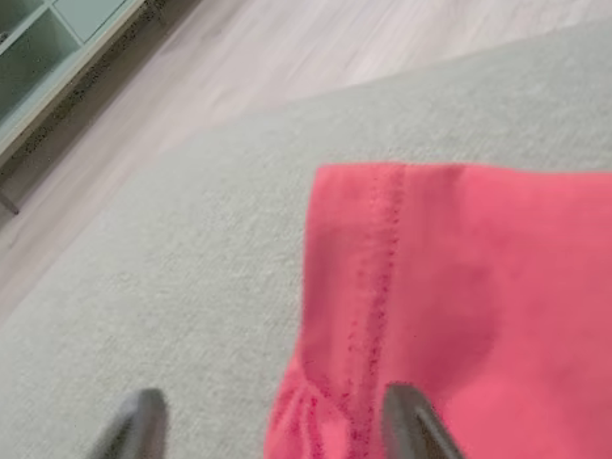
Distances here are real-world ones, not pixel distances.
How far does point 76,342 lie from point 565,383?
0.267m

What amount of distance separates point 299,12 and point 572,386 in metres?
1.747

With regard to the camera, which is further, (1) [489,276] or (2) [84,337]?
(2) [84,337]

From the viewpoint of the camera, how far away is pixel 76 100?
2422 mm

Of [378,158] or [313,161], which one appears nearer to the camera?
[378,158]

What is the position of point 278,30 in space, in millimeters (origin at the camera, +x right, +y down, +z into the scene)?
(-73, -490, 1749)

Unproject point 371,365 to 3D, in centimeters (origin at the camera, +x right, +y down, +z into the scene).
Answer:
(1.3, 2.6, 12.2)

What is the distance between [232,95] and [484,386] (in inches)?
60.35

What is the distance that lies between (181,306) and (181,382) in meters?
0.052

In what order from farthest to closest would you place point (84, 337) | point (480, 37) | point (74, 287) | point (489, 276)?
point (480, 37) → point (74, 287) → point (84, 337) → point (489, 276)

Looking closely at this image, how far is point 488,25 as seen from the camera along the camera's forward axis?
1.180 metres

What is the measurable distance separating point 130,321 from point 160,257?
0.151ft

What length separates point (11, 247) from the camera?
5.564 ft

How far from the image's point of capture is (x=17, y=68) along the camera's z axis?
6.654ft

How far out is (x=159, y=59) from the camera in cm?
219.2

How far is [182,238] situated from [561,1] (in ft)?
3.137

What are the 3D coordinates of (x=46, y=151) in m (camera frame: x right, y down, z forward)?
(-0.857, -0.255, 2.167)

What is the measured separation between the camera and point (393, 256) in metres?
0.123

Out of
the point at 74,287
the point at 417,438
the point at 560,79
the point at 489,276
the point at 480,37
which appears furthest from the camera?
the point at 480,37

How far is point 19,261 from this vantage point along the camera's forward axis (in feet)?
5.212

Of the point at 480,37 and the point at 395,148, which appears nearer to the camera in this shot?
the point at 395,148

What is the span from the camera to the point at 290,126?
38.4cm

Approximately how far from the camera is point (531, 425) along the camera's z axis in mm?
110
